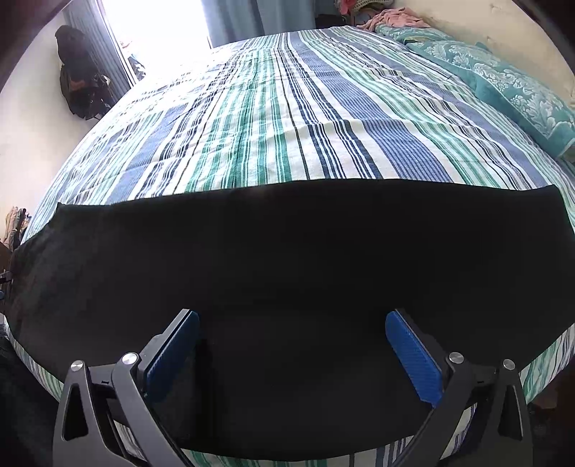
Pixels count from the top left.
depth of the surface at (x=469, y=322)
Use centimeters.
9.3 centimeters, roughly.
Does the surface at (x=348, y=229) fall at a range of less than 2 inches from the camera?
No.
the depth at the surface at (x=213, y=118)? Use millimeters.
Somewhere near 280 millimeters.
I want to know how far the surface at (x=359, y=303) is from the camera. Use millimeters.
Somewhere near 112 millimeters.
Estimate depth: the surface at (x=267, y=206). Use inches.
Around 5.7 inches.
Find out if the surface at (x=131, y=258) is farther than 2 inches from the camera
Yes.
